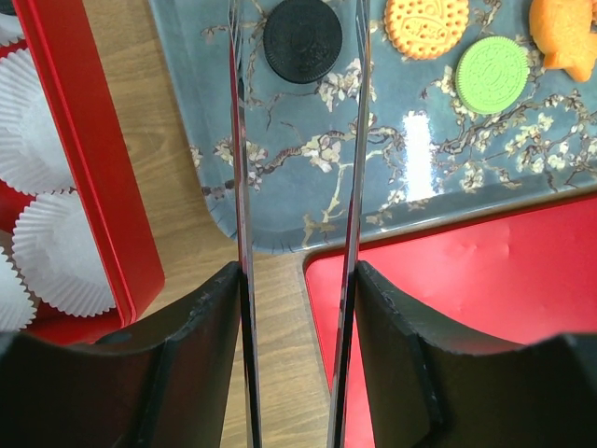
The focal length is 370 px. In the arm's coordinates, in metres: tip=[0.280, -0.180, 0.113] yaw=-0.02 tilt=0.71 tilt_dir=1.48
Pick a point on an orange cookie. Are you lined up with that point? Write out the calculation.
Orange cookie: at (423, 28)
Spot straight below the gripper: (290, 227)
Offset right in the image ≈ 0.080 m
Offset up in the image ≈ 0.121 m
Image right, in the arm's axes = (cos(yaw), sin(yaw)) = (cos(-0.02), sin(-0.02)) = (1.000, -0.020)
Image up, in the arm's axes = (-sin(yaw), cos(yaw)) = (0.020, 1.000)
Move = offset right × image right + offset up × image up = 0.080 × (1.000, -0.020) + 0.121 × (0.020, 1.000) = (0.082, 0.119) m
New position = tip + move = (0.280, -0.180) + (0.082, 0.119) = (0.362, -0.061) m
Length of the move = √(0.082² + 0.119²) = 0.145 m
Lined up (within 0.02 m)? 0.145 ≥ 0.02, so no
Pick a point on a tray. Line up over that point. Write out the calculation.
Tray: at (444, 163)
Spot straight below the gripper: (290, 227)
Offset right in the image ≈ 0.103 m
Offset up in the image ≈ 0.042 m
Image right, in the arm's axes = (cos(yaw), sin(yaw)) = (cos(-0.02), sin(-0.02)) = (1.000, -0.020)
Image up, in the arm's axes = (-sin(yaw), cos(yaw)) = (0.020, 1.000)
Move = offset right × image right + offset up × image up = 0.103 × (1.000, -0.020) + 0.042 × (0.020, 1.000) = (0.104, 0.040) m
New position = tip + move = (0.280, -0.180) + (0.104, 0.040) = (0.384, -0.140) m
Length of the move = √(0.104² + 0.040²) = 0.111 m
Already lined up (within 0.02 m)? 0.111 ≥ 0.02, so no
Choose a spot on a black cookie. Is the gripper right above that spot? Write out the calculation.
Black cookie: at (303, 30)
Spot straight below the gripper: (290, 227)
Offset right in the image ≈ 0.009 m
Offset up in the image ≈ 0.120 m
Image right, in the arm's axes = (cos(yaw), sin(yaw)) = (cos(-0.02), sin(-0.02)) = (1.000, -0.020)
Image up, in the arm's axes = (-sin(yaw), cos(yaw)) = (0.020, 1.000)
Move = offset right × image right + offset up × image up = 0.009 × (1.000, -0.020) + 0.120 × (0.020, 1.000) = (0.011, 0.120) m
New position = tip + move = (0.280, -0.180) + (0.011, 0.120) = (0.291, -0.060) m
Length of the move = √(0.011² + 0.120²) = 0.121 m
Lined up (within 0.02 m)? 0.121 ≥ 0.02, so no
